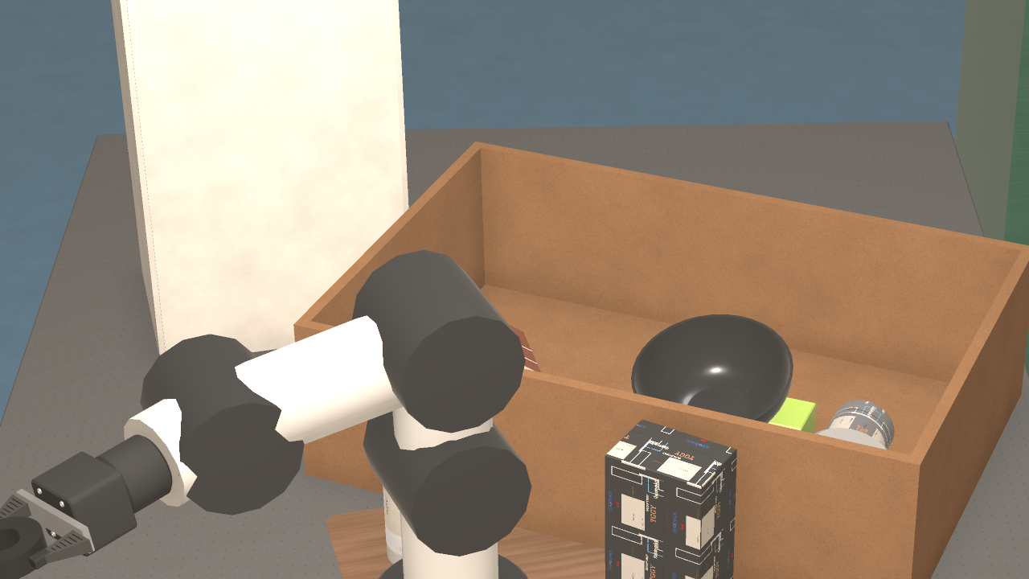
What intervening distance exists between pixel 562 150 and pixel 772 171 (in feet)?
0.835

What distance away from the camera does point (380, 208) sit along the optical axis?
2514mm

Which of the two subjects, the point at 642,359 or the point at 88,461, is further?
the point at 642,359

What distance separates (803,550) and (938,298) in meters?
0.391

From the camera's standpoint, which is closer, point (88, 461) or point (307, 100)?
point (88, 461)

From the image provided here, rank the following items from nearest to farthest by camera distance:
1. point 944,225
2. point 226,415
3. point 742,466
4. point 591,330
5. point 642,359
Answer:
point 226,415
point 742,466
point 642,359
point 591,330
point 944,225

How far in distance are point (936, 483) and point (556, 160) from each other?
0.602 m

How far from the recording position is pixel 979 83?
3.532 metres

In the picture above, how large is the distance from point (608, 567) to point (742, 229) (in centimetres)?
47.3

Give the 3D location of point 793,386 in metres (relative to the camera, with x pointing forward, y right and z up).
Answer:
(2.480, 0.282, -0.098)

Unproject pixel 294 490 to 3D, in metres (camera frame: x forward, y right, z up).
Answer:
(2.348, -0.210, -0.192)

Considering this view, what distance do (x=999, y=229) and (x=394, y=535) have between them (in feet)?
4.709

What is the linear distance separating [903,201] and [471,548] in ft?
3.120

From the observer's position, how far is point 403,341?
1.957 metres

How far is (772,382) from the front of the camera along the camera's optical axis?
237.4 centimetres

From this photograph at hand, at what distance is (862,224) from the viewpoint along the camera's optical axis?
2.433 m

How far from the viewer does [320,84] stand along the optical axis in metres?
2.428

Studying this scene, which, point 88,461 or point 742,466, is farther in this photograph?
point 742,466

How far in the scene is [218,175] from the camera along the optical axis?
245.2cm

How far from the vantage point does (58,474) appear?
197.9 centimetres

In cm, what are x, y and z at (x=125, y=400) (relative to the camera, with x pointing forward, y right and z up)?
(249.0, -39.5, -11.2)

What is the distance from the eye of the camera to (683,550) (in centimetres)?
210.8

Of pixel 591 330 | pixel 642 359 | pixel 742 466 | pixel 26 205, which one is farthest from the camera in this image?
pixel 26 205
